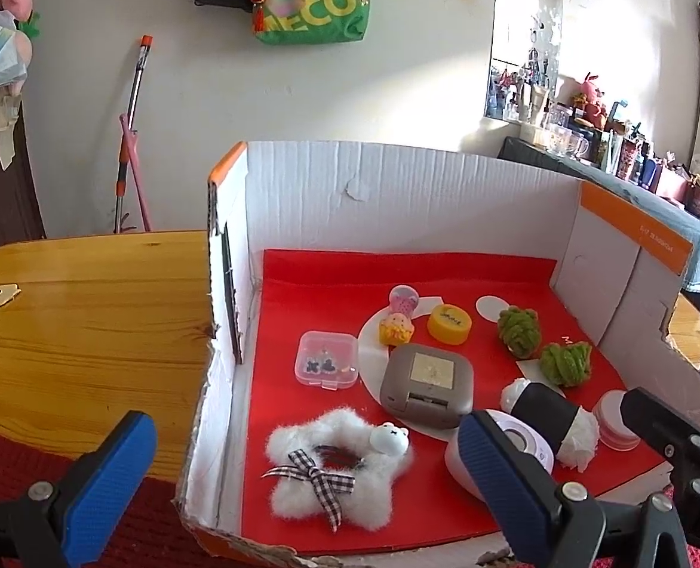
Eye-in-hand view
What's the distance to the small white bunny at [390, 440] from the camera position? A rough figure will do. Answer in a sentence.
Answer:
From the viewpoint of this photo, the small white bunny at [390, 440] is 14 centimeters away.
From this vantage point, how far off is the red liner at [306, 289]? A rough figure will do. Answer in a sentence.
Answer:
Relative to the camera, the red liner at [306, 289] sits at a depth of 26 centimeters.
I need to know which is nearer the camera, the grey-brown square case at [429, 385] or the yellow round lid at [450, 323]. Answer in a sentence.
Answer:
In this photo, of the grey-brown square case at [429, 385] and the yellow round lid at [450, 323], the one closer to the camera is the grey-brown square case.
Work out how far the surface at [282, 249] is from the yellow round lid at [450, 323]. A rough figure will do. Answer in a sentence.
Answer:
Measured in 3D, the distance from the surface at [282, 249] to the yellow round lid at [450, 323] is 13 centimeters.
In the actual world, the cardboard box at [402, 176] is how far from the red liner at [306, 289]? A rough figure will do. Answer in a sentence.
Answer:
The 3D distance between the cardboard box at [402, 176] and the red liner at [306, 289] comes to 11 centimeters.
Of the two, the surface at [362, 51] and the cardboard box at [402, 176], which one is farther back? Answer in a sentence.
Answer:
Of the surface at [362, 51] and the cardboard box at [402, 176], the more remote from the camera is the surface at [362, 51].
